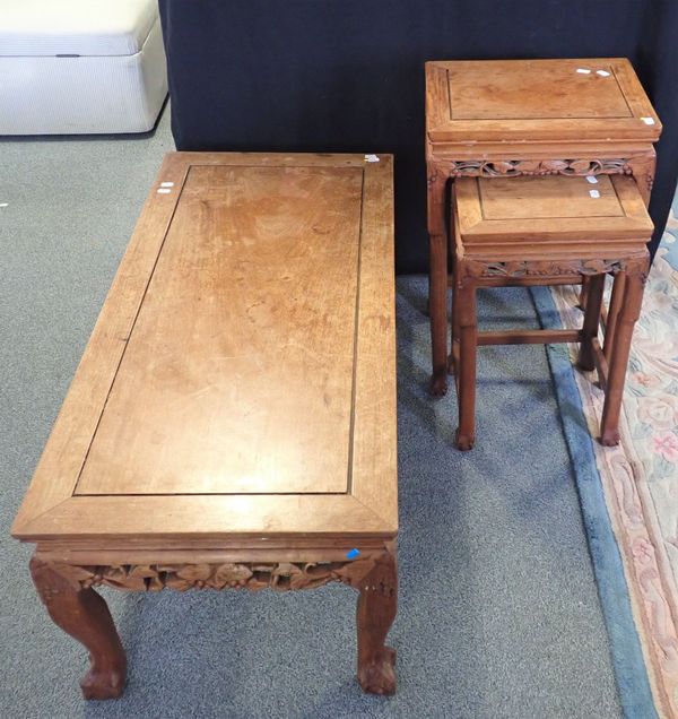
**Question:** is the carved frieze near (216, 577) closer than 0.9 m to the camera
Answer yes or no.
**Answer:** no

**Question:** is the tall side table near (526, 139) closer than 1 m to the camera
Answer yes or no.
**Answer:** no

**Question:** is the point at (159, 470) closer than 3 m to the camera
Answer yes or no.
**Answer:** yes

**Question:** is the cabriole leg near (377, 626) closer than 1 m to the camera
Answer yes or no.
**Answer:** no

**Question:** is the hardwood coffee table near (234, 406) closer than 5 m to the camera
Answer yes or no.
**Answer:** yes

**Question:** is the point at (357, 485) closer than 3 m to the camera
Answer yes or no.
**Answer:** yes

